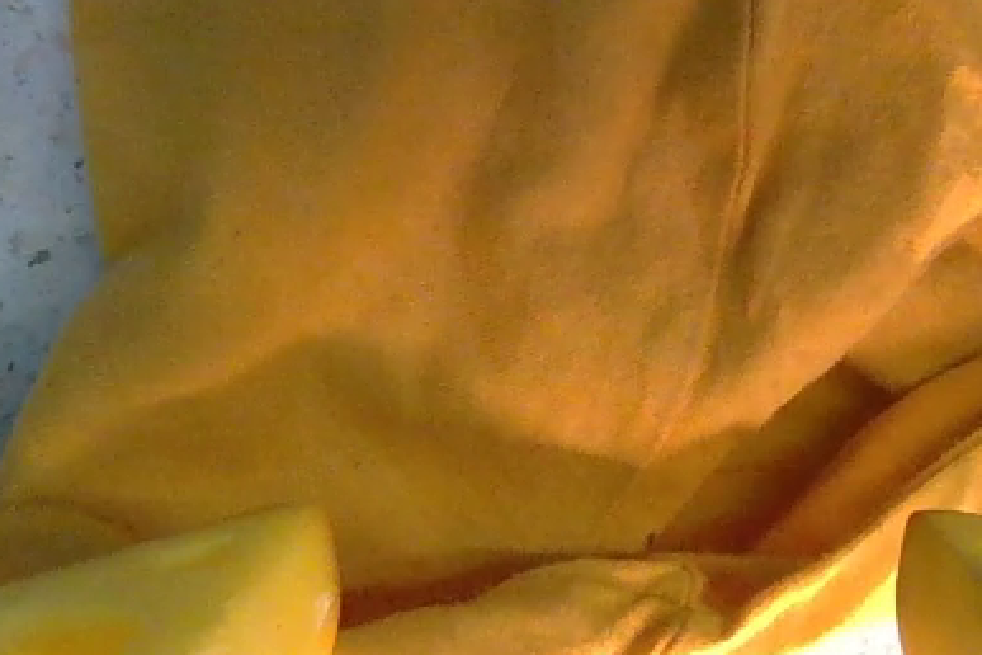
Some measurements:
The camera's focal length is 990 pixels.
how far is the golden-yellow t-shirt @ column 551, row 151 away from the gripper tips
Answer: Around 5.9cm.
